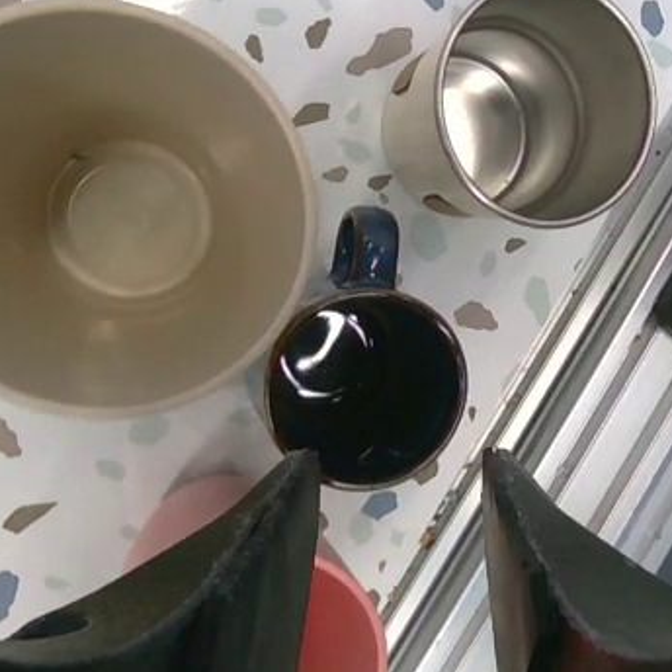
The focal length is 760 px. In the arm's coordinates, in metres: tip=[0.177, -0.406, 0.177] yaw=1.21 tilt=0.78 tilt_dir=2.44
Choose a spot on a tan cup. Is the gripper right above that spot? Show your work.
Tan cup: at (84, 204)
Spot straight below the gripper: (297, 348)
Error right in the image ≈ -0.072 m
Error up in the image ≈ 0.052 m
Image right, in the arm's axes = (cos(yaw), sin(yaw)) = (cos(1.21), sin(1.21)) = (0.353, 0.936)
Image up, in the arm's axes = (-sin(yaw), cos(yaw)) = (-0.936, 0.353)
Move = error right · image right + error up · image up = -0.072 · (0.353, 0.936) + 0.052 · (-0.936, 0.353) = (-0.074, -0.049) m
New position = tip + move = (0.177, -0.406) + (-0.074, -0.049) = (0.103, -0.455) m
Length of the move = √((-0.074)² + (-0.049)²) = 0.089 m
Lined up (within 0.02 m)? 0.089 ≥ 0.02, so no
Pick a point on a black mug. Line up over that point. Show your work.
Black mug: at (368, 389)
Spot straight below the gripper: (297, 348)
Error right in the image ≈ 0.022 m
Error up in the image ≈ -0.013 m
Image right, in the arm's axes = (cos(yaw), sin(yaw)) = (cos(1.21), sin(1.21)) = (0.353, 0.936)
Image up, in the arm's axes = (-sin(yaw), cos(yaw)) = (-0.936, 0.353)
Move = error right · image right + error up · image up = 0.022 · (0.353, 0.936) + (-0.013) · (-0.936, 0.353) = (0.020, 0.016) m
New position = tip + move = (0.177, -0.406) + (0.020, 0.016) = (0.197, -0.390) m
Length of the move = √(0.020² + 0.016²) = 0.026 m
Already lined up (within 0.02 m)? 0.026 ≥ 0.02, so no
